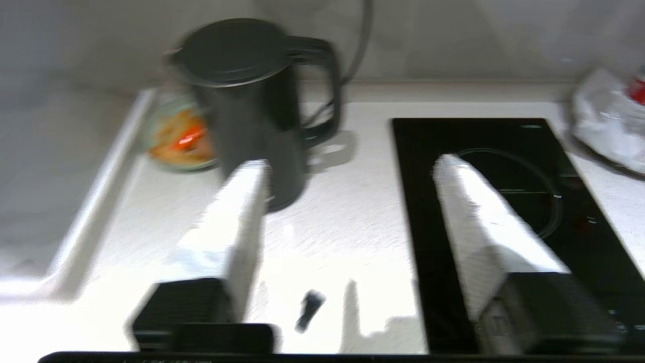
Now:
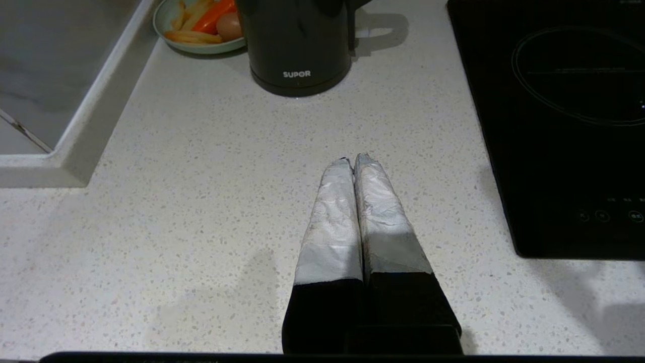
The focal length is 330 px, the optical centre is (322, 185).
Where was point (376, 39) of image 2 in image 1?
[330, 155]
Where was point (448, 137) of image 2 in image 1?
[383, 254]
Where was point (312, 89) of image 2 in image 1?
[274, 208]
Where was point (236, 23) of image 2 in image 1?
[210, 146]
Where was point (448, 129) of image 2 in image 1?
[384, 246]
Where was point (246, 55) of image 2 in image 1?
[219, 171]
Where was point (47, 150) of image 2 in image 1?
[43, 278]
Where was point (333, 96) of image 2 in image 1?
[291, 213]
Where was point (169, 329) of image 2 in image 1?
out of view
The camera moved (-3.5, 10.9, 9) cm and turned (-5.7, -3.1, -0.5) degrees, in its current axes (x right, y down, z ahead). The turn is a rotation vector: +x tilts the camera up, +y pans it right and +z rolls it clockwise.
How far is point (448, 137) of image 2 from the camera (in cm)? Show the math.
In image 1: (383, 254)
Lens distortion: small
Corrected for the turn = (383, 254) rotated by (5.7, 3.1, 0.5) degrees = (400, 222)
Disparity in y = 222 − 137 = 85 px
Pixels from centre = 222 − 185 = 37 px
Depth = (focal length × move down − pixels from centre × move ahead) / disparity = (330 × 10.9 − 37 × 9) / 85 = (3597 − 333) / 85 = 3264 / 85 = 38.4 cm
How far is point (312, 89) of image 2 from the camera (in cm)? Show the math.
In image 1: (274, 208)
Lens distortion: small
Corrected for the turn = (274, 208) rotated by (5.7, 3.1, 0.5) degrees = (292, 175)
Disparity in y = 175 − 89 = 86 px
Pixels from centre = 175 − 185 = -10 px
Depth = (focal length × move down − pixels from centre × move ahead) / disparity = (330 × 10.9 − (-10) × 9) / 86 = (3597 − (-90)) / 86 = 3687 / 86 = 42.9 cm
